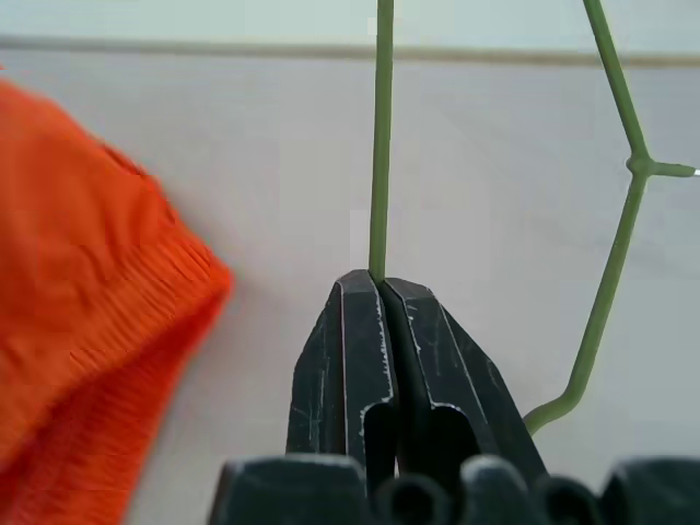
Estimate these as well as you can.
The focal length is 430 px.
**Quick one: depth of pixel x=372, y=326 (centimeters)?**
Close to 7.0 cm.

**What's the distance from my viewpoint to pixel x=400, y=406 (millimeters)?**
Somewhere near 64 mm.

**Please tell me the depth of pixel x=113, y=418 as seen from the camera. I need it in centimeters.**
Estimated at 13.7 cm.

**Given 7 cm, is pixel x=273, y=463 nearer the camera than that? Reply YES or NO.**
YES

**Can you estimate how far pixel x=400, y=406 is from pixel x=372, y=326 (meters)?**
The distance is about 0.013 m.

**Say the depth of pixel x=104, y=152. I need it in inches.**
Looks like 6.2 in.

